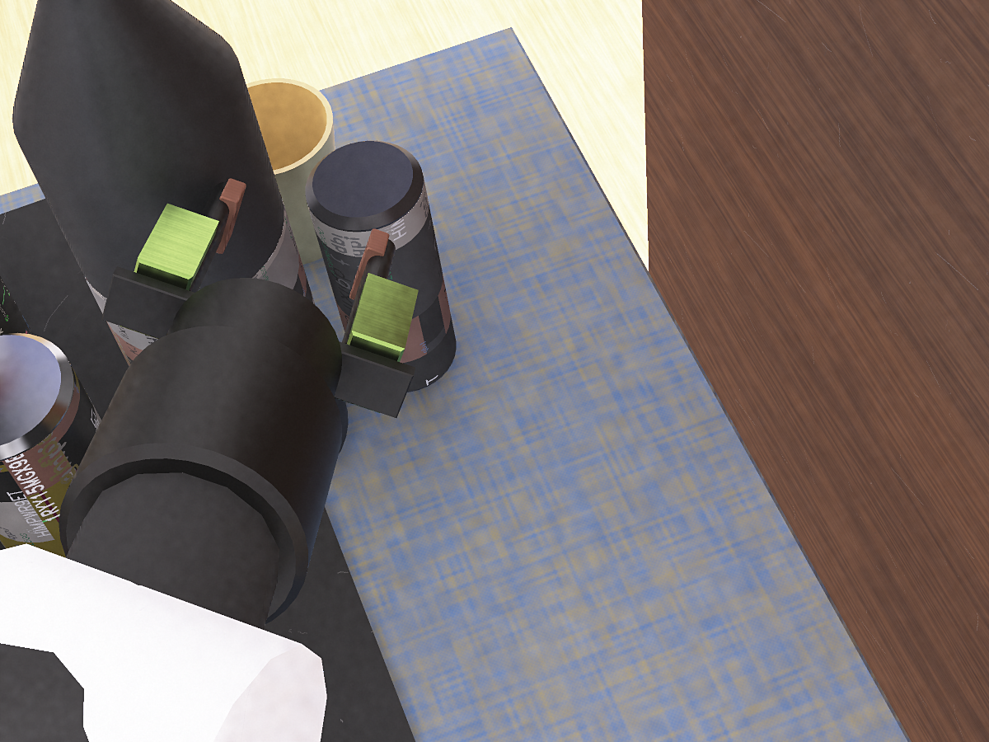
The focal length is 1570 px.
Please estimate how far the can located at (396, 208) lies from the point at (297, 205). Answer in mm.
129 millimetres.
Find the distance between the point at (189, 204) and the point at (33, 423). Answer in mm.
128 millimetres.
Give me the difference in range between the can located at (396, 208) and the point at (189, 204), the first being farther. Answer in mm.
97 millimetres.
The point at (268, 113) — depth (mm)?
823 millimetres.
What is the distance between the camera and the point at (340, 297) (mm)?
735 millimetres.
